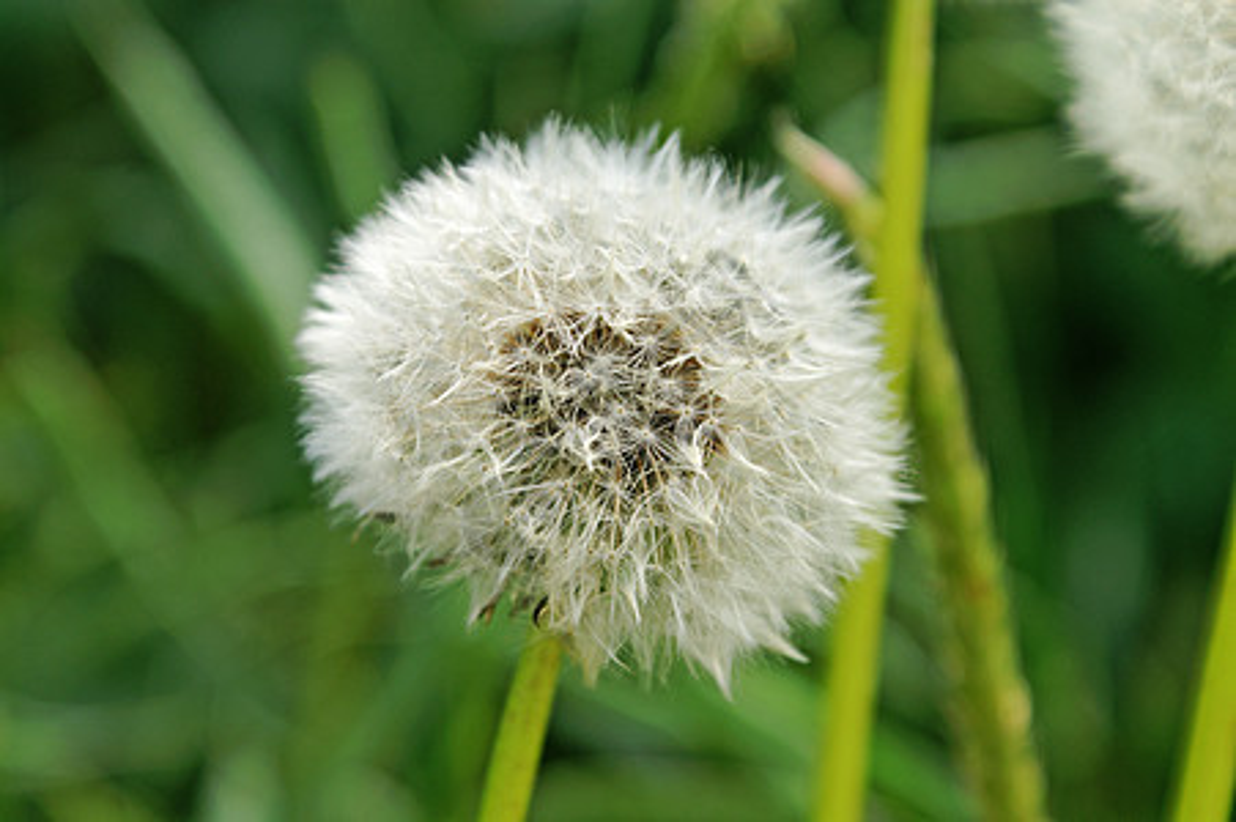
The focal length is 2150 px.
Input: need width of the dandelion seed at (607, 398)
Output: 4.0 centimeters.
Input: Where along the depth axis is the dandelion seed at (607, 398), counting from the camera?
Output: 14.0 centimeters.
